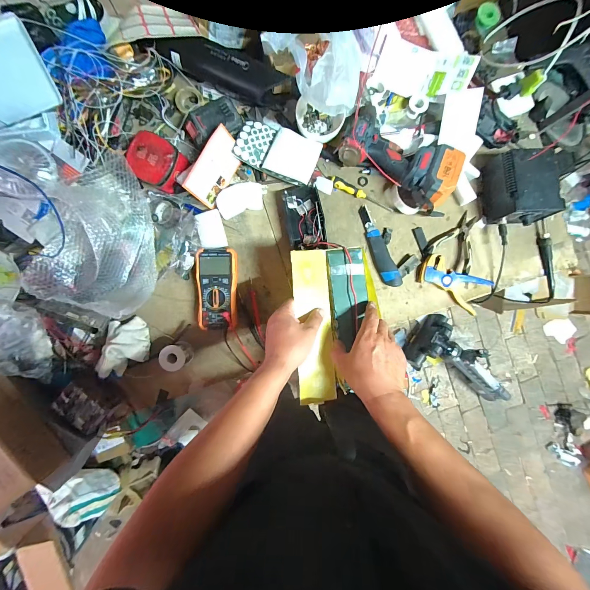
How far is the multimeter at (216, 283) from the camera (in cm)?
60.0
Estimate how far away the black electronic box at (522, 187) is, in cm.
61.0
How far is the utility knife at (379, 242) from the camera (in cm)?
63.2
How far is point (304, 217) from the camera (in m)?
0.59
